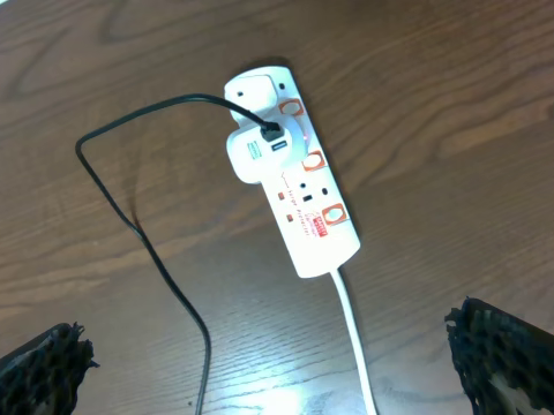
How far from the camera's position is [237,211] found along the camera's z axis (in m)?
0.385

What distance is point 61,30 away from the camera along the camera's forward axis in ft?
1.342

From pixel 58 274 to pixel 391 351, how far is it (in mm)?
365

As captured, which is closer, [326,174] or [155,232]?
[326,174]

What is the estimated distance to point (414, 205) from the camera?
0.366 m

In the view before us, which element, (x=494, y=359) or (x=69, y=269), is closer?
(x=494, y=359)

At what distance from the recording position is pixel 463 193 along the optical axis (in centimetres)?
36.1

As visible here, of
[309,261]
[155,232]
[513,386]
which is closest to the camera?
[513,386]

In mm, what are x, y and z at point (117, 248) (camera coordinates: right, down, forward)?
(-175, 45, 400)

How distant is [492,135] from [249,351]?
314 millimetres

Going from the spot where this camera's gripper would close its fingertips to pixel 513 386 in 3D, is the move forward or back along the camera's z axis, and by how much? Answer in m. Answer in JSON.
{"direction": "back", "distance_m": 0.029}

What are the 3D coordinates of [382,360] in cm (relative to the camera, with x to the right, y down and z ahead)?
(10.2, 14.8, 36.9)

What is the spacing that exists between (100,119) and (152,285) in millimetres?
192

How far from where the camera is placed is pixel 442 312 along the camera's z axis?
0.364 m

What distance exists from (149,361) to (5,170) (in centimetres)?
27.8

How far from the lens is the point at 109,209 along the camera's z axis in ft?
1.316

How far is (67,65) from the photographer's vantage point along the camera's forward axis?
408 mm

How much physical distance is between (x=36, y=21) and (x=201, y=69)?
212mm

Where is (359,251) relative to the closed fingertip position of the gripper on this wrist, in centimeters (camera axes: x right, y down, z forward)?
(8.6, 0.9, 27.7)

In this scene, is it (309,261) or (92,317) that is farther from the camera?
(92,317)

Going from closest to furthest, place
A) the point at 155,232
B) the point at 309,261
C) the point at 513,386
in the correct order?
the point at 513,386, the point at 309,261, the point at 155,232

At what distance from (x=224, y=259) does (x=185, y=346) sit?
10.2cm

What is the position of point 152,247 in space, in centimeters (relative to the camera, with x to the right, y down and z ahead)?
(-13.4, 4.3, 39.5)

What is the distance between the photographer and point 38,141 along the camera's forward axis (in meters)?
0.411

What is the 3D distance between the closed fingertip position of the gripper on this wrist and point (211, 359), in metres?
0.324

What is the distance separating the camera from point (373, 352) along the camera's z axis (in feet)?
1.215

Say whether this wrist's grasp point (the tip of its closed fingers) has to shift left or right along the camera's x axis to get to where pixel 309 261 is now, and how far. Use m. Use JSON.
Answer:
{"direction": "right", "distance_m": 0.036}
